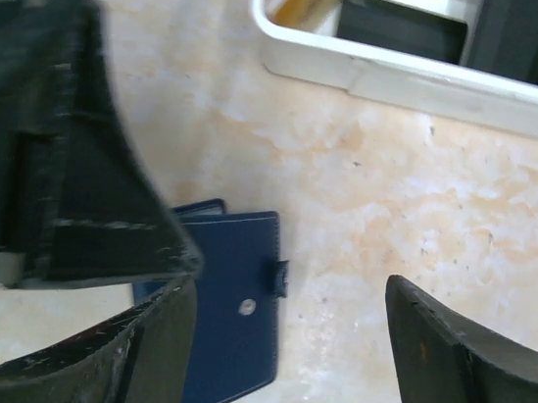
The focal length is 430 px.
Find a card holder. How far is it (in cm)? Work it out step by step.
Position in the image: (230, 312)
Opposite edges: (230, 214), (234, 399)
Size in the image = √((234 - 230)² + (399 - 214)²) = 185 px
Real size ≈ 10.5 cm
Depth = focal length × real size / size in the image = 430 × 10.5 / 185 = 24.4 cm
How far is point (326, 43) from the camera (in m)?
0.215
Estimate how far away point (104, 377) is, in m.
0.077
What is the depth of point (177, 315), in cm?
12.2
